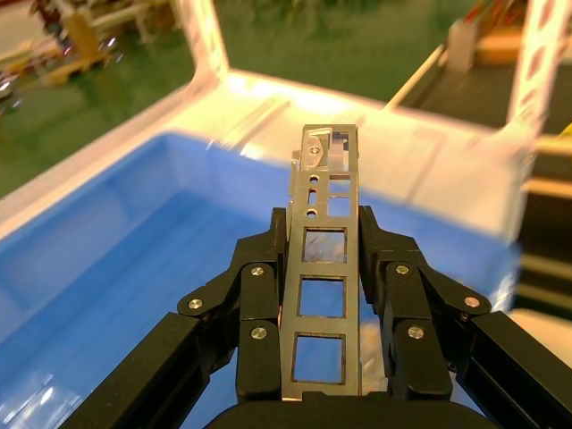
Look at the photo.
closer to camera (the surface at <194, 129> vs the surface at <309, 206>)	surface at <309, 206>
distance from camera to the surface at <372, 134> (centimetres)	54.3
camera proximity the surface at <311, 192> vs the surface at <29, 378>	surface at <311, 192>
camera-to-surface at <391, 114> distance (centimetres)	56.6
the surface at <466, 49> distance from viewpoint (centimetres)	140.1
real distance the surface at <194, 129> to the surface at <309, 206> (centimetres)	48.2
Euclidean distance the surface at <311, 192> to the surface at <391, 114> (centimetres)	44.8
